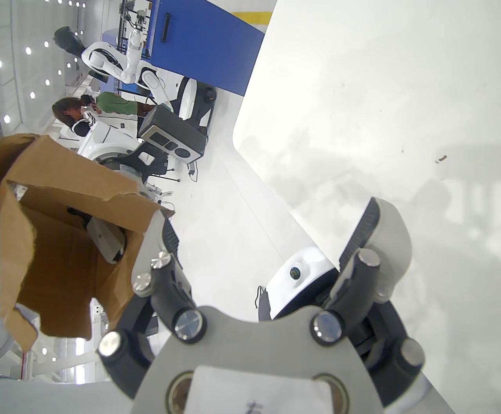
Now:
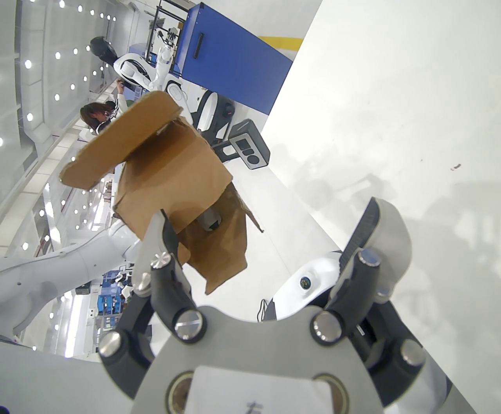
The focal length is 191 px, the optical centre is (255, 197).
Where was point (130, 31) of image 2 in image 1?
[102, 17]
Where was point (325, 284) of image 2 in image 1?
[314, 274]
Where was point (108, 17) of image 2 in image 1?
[77, 4]
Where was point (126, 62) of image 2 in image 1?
[94, 52]
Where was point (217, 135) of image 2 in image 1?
[201, 123]
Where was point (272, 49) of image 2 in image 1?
[249, 25]
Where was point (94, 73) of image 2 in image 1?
[69, 65]
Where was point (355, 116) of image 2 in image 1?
[329, 99]
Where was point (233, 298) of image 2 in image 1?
[230, 286]
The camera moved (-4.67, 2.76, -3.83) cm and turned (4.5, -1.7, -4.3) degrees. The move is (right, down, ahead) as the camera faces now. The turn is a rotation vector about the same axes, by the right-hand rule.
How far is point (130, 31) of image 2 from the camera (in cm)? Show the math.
Same point in image 1: (102, 17)
Lens distortion: too large to triangulate
Depth by eye ~ 439.5 cm
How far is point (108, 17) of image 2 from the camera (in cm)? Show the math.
Same point in image 1: (77, 4)
Lens distortion: too large to triangulate
Depth by eye ~ 415.8 cm
